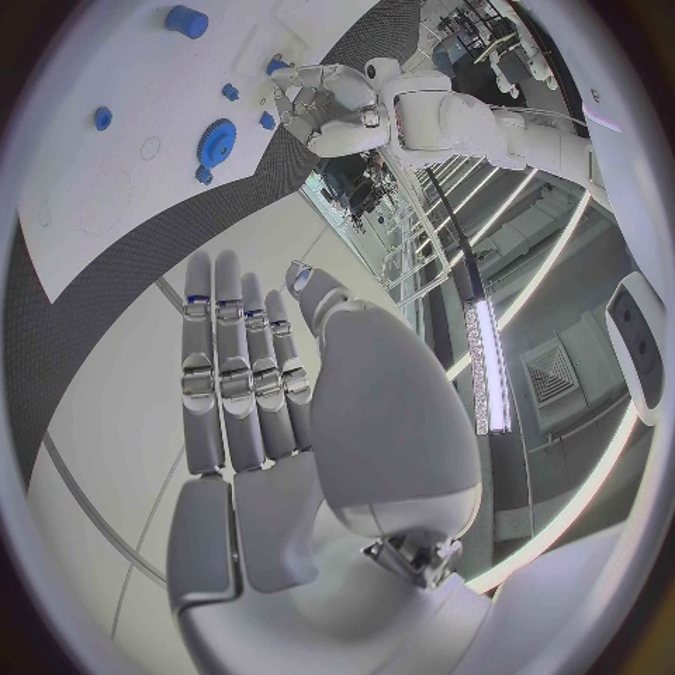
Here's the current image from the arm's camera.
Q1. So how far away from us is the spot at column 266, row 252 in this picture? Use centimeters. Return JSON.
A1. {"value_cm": 126.3}

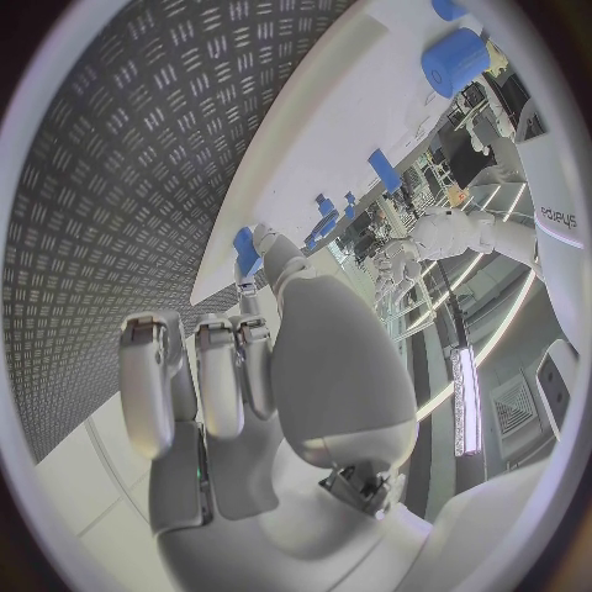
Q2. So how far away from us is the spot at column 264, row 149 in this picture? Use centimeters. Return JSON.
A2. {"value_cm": 7.0}

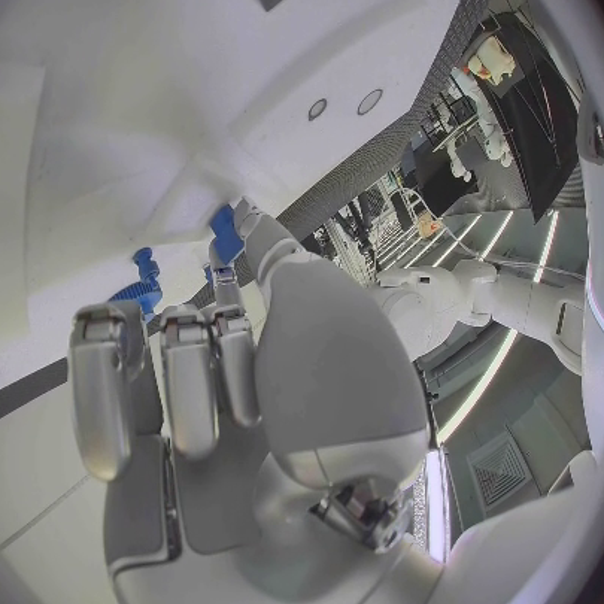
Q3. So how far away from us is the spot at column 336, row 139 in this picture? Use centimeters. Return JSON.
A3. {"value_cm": 14.4}

